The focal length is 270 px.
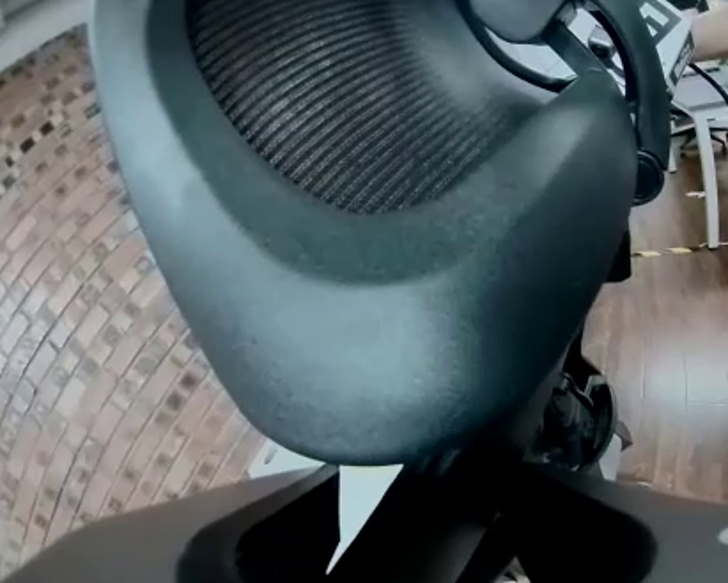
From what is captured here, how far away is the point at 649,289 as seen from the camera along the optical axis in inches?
34.60

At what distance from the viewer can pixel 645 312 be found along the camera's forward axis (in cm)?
82.3

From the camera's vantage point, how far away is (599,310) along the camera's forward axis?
1.032 m

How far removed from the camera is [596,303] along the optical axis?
1076 millimetres

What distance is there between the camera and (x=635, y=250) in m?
1.097

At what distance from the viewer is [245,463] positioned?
726 millimetres

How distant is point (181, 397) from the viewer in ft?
2.242

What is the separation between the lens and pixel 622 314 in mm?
917

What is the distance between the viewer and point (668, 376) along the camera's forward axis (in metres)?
0.575
